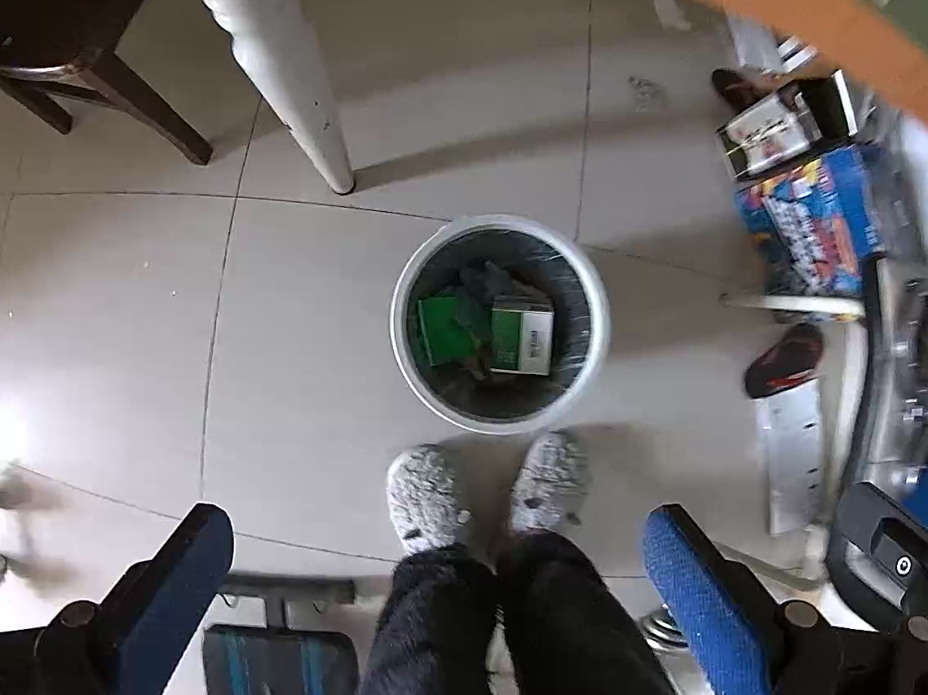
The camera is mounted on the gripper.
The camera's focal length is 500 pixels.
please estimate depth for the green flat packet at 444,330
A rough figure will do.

65 cm

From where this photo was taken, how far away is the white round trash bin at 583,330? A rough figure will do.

60 cm

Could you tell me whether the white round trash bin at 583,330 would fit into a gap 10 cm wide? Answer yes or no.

No

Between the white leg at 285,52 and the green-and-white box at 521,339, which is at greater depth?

The green-and-white box

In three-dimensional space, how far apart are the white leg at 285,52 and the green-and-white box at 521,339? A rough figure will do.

43 cm

